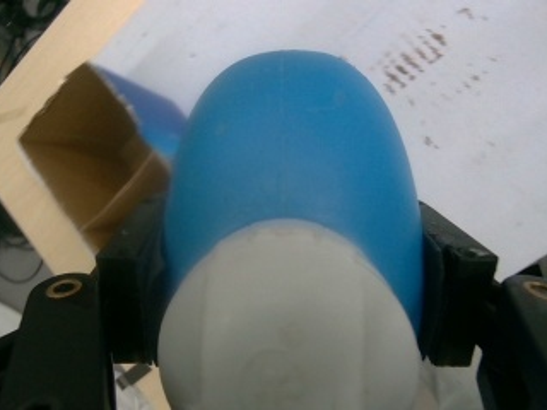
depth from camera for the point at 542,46 Roughly 37.9 cm
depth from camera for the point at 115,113 Roughly 38.5 cm
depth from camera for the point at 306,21 Roughly 41.0 cm
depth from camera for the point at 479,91 Roughly 39.1 cm
